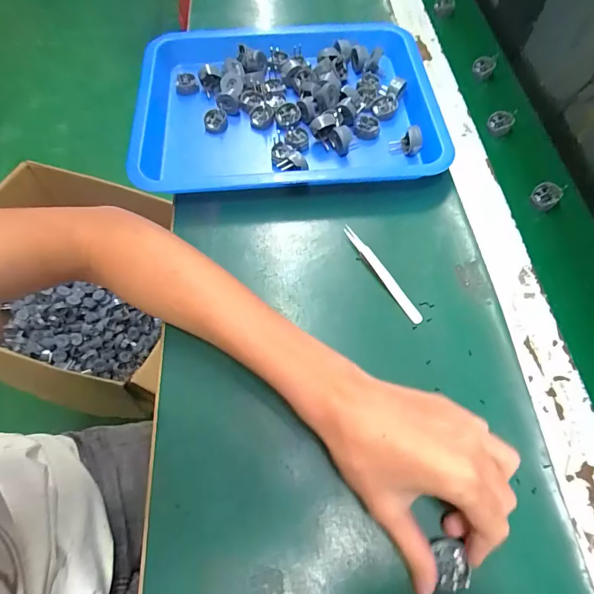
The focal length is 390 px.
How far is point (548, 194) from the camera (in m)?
0.396
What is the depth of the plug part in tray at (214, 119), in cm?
44.6
